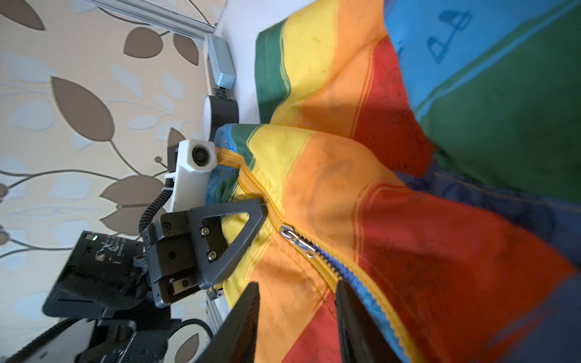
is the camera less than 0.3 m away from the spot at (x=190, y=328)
No
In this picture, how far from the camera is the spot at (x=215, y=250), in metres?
0.192 m
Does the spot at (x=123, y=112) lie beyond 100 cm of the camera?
No
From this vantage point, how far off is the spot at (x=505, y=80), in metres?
0.066 m
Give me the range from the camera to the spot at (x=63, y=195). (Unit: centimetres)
46.7 cm
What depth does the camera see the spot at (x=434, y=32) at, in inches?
3.1 in
